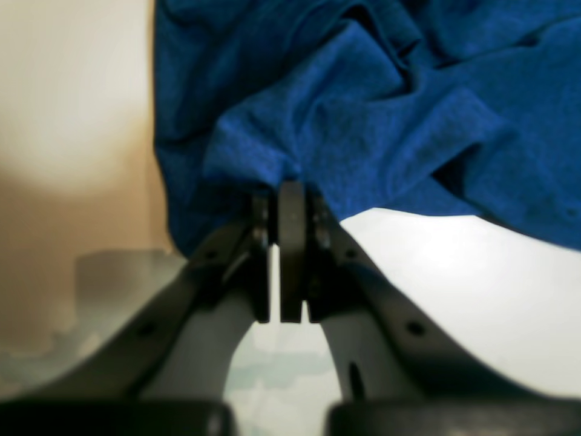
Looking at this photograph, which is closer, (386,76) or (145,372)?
(145,372)

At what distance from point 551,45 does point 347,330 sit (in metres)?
0.19

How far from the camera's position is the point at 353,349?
7.7 cm

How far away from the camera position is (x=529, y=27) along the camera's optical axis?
0.569 ft

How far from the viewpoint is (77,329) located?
0.18m

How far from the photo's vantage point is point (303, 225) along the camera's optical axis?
0.10 meters

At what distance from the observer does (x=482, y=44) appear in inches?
6.68

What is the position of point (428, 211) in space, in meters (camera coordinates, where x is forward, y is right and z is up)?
(0.175, 0.073, 0.004)

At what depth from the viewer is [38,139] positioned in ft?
0.57

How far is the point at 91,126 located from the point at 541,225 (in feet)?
0.79

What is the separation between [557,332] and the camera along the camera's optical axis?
179mm

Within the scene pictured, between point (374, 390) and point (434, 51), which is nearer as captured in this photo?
point (374, 390)

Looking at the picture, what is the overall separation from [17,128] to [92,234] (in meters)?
0.07

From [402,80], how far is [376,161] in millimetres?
43

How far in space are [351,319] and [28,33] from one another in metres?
0.22

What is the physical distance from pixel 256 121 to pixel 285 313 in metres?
0.08

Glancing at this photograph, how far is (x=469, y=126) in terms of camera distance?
152 millimetres

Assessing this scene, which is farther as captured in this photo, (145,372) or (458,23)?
(458,23)

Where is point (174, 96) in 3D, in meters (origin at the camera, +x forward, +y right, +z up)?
(0.165, -0.059, 0.061)

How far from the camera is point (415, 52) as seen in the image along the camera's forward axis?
164 millimetres

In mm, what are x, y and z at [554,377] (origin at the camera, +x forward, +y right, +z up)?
(179, 144, -87)
